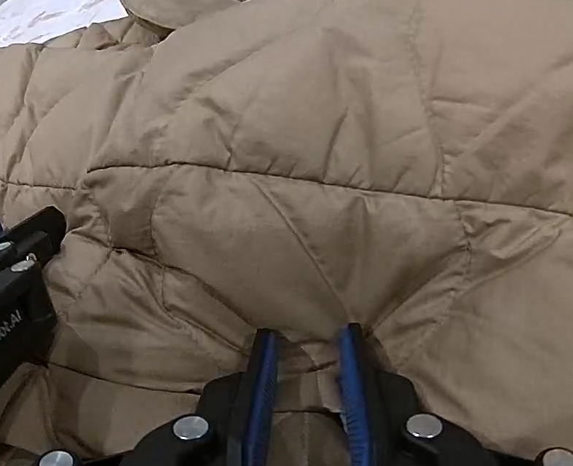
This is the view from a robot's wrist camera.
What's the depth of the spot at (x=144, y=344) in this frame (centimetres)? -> ~12.2 cm
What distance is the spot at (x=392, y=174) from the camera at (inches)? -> ~4.3 in
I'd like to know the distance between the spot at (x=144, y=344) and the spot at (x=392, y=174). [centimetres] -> ~8.3 cm
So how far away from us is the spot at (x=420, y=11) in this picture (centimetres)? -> ~11.3 cm
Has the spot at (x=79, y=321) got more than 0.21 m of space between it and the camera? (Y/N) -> N
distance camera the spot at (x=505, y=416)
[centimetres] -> ~8.5 cm
